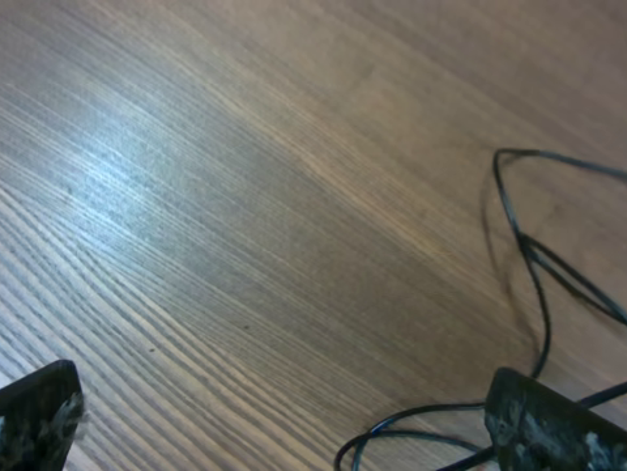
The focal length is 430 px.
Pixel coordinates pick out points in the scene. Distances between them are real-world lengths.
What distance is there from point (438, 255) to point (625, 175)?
17.6 cm

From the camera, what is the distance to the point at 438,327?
0.897 feet

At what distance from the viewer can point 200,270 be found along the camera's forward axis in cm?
24.9

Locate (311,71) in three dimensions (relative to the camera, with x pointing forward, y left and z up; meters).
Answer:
(0.299, 0.002, 0.116)

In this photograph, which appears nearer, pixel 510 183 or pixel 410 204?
pixel 410 204

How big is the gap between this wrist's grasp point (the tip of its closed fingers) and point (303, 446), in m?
0.167

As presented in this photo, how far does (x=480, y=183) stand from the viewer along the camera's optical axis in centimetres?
30.7

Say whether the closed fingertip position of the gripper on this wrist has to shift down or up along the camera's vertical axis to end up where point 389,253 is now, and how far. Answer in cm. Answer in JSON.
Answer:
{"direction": "up", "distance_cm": 2.3}

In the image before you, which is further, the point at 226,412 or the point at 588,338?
the point at 588,338

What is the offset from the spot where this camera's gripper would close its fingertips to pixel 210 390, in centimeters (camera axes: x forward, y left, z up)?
(14.0, 5.1, -5.3)

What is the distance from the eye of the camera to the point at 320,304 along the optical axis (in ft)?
0.854

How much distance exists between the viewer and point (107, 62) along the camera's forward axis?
0.268 meters

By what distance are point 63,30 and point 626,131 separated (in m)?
0.424

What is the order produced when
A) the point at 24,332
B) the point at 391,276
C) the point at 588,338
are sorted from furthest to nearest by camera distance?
1. the point at 588,338
2. the point at 391,276
3. the point at 24,332

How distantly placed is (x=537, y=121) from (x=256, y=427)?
29.8 cm

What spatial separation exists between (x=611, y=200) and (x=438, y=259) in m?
0.154

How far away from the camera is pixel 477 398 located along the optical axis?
268mm

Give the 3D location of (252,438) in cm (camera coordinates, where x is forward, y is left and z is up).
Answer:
(23.4, 3.4, -11.4)

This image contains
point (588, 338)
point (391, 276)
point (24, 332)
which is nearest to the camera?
point (24, 332)

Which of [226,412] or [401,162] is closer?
[226,412]

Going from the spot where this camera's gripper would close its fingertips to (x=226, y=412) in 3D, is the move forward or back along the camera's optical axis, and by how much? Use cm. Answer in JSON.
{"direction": "forward", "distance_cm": 13.9}

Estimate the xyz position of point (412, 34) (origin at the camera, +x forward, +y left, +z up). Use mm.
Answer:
(327, -75, 153)

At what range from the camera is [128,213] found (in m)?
0.248

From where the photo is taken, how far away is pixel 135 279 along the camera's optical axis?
0.240 m

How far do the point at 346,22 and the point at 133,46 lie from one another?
15.4 centimetres

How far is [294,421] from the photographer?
0.241 m

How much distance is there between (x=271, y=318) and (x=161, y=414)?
0.080 m
